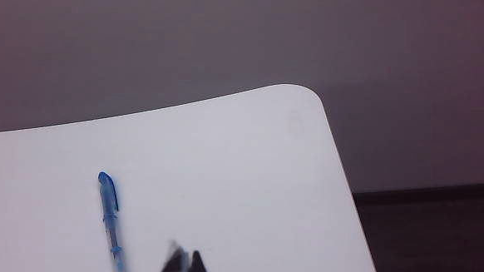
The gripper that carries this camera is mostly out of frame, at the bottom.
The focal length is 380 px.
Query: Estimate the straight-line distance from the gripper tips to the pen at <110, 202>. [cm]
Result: I'd put it at 30.4 cm.
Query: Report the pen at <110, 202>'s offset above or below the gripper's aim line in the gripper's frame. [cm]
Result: Move 19.2 cm down.
